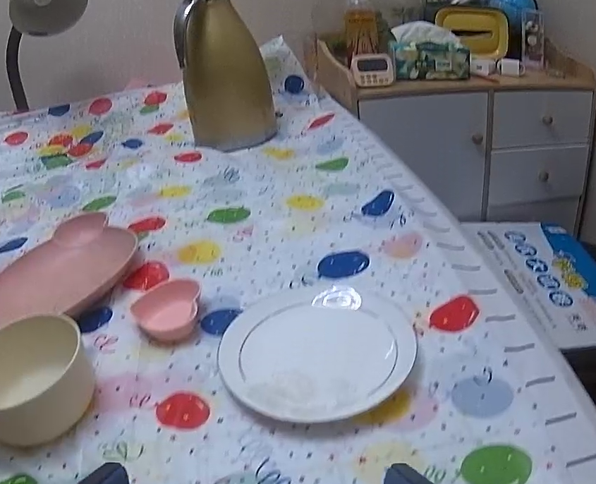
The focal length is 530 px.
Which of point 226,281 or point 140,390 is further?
point 226,281

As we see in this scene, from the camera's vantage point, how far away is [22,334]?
400 millimetres

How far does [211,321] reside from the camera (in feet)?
1.515

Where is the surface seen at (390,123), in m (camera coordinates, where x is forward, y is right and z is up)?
(0.993, 0.178, 0.232)

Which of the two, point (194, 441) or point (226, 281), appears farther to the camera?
point (226, 281)

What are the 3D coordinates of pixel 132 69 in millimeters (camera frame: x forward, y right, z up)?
(1147, -374, 418)

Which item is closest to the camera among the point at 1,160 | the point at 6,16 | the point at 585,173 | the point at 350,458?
the point at 350,458

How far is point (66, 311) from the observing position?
0.451 metres

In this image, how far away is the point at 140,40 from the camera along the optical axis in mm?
1119

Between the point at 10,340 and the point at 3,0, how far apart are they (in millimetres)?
987

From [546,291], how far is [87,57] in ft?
3.592

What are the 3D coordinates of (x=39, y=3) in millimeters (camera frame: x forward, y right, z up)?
(778, -432, 443)

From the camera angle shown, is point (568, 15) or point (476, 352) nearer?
point (476, 352)

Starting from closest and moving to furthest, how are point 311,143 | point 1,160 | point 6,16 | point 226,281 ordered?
point 226,281
point 311,143
point 1,160
point 6,16

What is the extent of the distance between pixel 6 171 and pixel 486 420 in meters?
0.925

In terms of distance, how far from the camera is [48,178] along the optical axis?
0.817m

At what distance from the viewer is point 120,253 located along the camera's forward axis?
55.1cm

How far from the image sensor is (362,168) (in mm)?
679

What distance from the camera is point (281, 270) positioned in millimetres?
518

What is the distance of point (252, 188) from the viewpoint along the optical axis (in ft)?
2.251

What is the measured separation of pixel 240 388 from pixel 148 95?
817 millimetres

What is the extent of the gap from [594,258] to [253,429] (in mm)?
954

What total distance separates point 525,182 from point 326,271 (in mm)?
800
